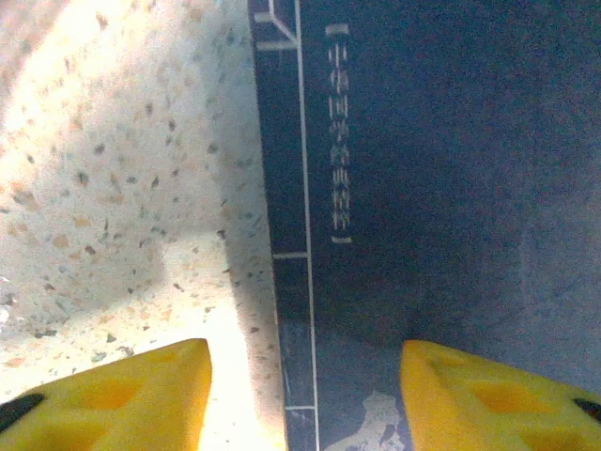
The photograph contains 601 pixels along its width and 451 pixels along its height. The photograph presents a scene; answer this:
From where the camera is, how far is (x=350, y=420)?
0.354ft

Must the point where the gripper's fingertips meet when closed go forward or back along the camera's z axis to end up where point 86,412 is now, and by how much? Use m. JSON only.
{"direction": "back", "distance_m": 0.035}

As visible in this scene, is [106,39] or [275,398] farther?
[275,398]

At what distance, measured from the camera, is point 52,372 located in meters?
0.102

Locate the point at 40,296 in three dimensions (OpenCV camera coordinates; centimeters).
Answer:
(-7.0, 1.9, 9.8)

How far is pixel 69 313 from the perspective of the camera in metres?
0.101

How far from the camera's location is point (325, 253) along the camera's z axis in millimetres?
92

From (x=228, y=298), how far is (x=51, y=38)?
0.279ft

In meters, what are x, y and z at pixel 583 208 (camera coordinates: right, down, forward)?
(0.067, -0.004, 0.085)

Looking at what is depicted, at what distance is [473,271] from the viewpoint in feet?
0.299

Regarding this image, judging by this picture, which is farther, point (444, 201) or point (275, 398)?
point (275, 398)

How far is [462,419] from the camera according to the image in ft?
0.195

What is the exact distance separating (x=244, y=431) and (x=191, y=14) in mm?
137

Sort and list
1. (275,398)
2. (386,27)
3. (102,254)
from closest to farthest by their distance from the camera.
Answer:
(386,27) < (102,254) < (275,398)

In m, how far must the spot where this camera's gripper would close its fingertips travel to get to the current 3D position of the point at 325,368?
0.011

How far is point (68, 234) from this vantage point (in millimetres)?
98

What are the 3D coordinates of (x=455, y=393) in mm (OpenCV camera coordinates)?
(27, 30, 64)

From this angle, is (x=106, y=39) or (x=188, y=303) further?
(x=188, y=303)

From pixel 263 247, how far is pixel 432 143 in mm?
63

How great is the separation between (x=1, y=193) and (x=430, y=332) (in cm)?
11.5

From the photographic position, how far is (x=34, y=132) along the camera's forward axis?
0.091 m

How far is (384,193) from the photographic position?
0.286 ft

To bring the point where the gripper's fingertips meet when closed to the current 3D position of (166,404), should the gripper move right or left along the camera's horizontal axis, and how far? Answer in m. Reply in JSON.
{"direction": "left", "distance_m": 0.025}

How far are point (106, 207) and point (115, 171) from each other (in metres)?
0.010

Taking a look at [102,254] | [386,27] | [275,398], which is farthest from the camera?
[275,398]

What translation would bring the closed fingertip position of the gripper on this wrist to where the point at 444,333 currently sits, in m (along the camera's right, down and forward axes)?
(0.037, -0.006, 0.003)

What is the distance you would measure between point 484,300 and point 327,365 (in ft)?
0.146
